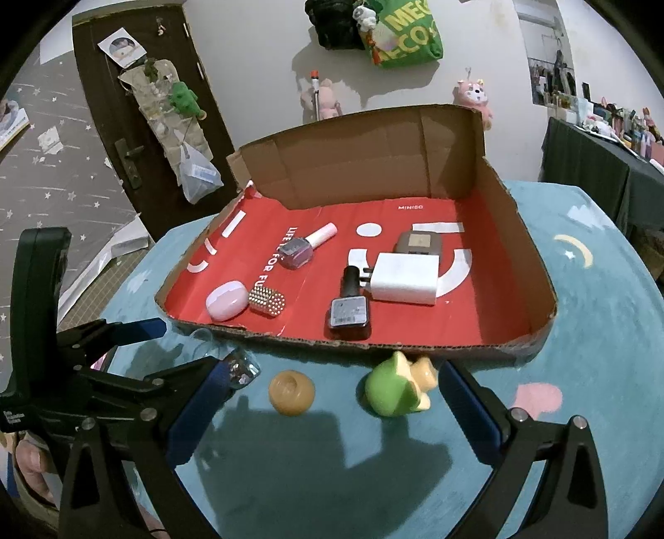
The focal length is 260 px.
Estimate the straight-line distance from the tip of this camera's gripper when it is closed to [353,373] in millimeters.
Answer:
70

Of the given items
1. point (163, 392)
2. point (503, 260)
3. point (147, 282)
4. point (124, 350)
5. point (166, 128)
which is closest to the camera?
point (163, 392)

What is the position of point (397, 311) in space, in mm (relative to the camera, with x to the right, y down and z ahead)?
(57, 21, 217)

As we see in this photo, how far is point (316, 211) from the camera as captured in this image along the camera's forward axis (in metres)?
0.389

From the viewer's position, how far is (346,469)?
0.455 ft

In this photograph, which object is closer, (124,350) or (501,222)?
(501,222)

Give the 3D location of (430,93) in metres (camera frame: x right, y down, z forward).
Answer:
(0.465, -0.925, 0.877)

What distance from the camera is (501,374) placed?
152 millimetres

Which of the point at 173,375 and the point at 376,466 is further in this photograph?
the point at 376,466

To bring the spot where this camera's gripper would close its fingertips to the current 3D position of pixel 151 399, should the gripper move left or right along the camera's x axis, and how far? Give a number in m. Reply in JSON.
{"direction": "left", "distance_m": 0.089}

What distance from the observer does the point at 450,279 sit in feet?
0.744

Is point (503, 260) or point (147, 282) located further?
point (147, 282)

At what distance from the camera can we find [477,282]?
0.213 m

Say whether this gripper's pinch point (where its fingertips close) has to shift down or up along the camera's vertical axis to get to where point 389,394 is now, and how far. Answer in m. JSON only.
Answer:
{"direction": "down", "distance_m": 0.029}

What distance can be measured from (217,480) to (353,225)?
0.325 m

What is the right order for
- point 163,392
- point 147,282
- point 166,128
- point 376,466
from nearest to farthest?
point 163,392, point 376,466, point 147,282, point 166,128

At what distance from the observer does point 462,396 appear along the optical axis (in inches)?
3.27

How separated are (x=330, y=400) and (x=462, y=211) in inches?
11.10

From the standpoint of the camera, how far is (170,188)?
1.000m

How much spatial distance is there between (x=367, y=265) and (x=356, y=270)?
0.027 m

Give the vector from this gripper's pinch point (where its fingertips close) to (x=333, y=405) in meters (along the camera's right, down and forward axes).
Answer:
(-0.001, 0.051, 0.046)

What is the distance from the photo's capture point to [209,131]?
3.772ft

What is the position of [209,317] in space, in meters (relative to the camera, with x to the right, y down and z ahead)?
(-0.143, 0.035, 0.270)

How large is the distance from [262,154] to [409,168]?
224 millimetres

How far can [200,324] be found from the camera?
21.4cm

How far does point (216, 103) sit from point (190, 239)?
4.245 feet

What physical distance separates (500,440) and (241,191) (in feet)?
1.382
